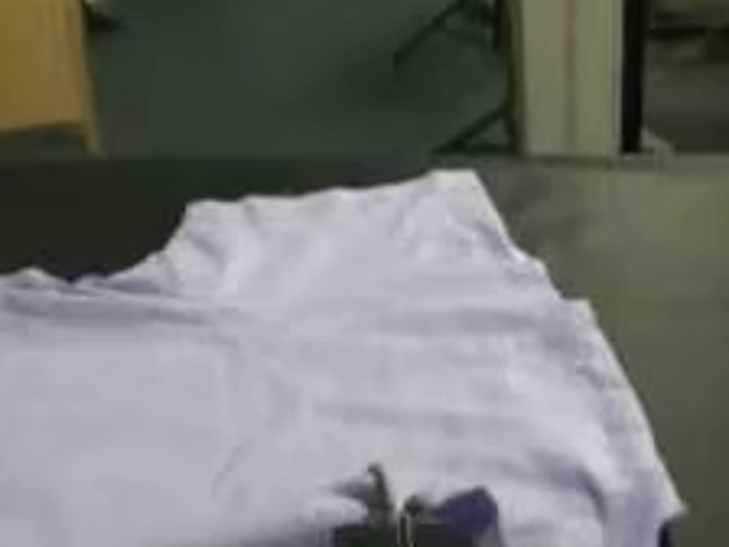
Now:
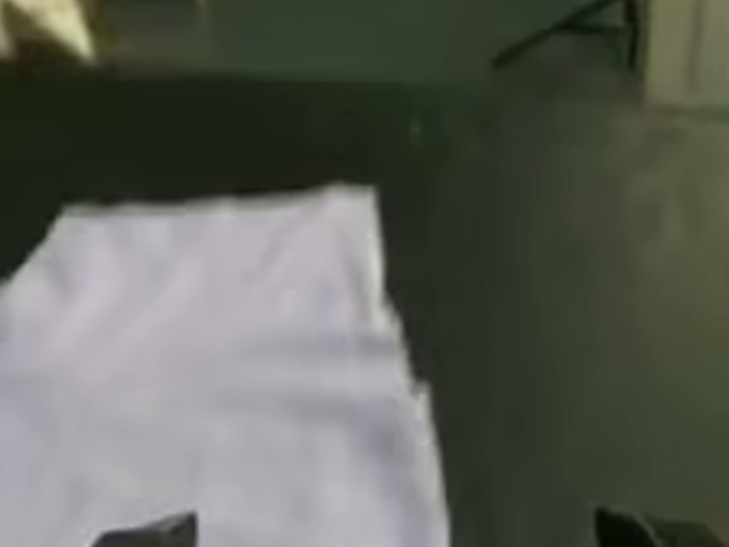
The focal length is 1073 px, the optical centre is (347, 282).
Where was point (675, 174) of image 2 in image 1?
[548, 215]
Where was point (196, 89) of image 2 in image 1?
[63, 176]
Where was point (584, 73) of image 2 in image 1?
hidden
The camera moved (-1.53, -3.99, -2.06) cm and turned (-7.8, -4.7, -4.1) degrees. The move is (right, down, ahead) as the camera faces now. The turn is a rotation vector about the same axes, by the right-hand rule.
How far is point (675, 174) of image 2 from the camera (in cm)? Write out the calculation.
In image 1: (548, 215)
Lens distortion: small
Without the rotation = (548, 215) rotated by (7.8, 4.7, 4.1) degrees = (655, 82)
Parallax in y = 82 - 174 = -92 px
Pixels from centre = 82 - 282 = -200 px
Depth = (focal length * move down - pixels from centre * move ahead) / parallax = (1073 * (-3.99) - (-200) * (-2.06)) / (-92) = (-4281.27 - 412) / (-92) = -4693.27 / (-92) = 51.0 cm
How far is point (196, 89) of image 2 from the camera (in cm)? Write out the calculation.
In image 1: (63, 176)
Lens distortion: small
Without the rotation = (63, 176) rotated by (7.8, 4.7, 4.1) degrees = (163, 12)
Parallax in y = 12 - 89 = -77 px
Pixels from centre = 12 - 282 = -270 px
Depth = (focal length * move down - pixels from centre * move ahead) / parallax = (1073 * (-3.99) - (-270) * (-2.06)) / (-77) = (-4281.27 - 556.2) / (-77) = -4837.47 / (-77) = 62.8 cm
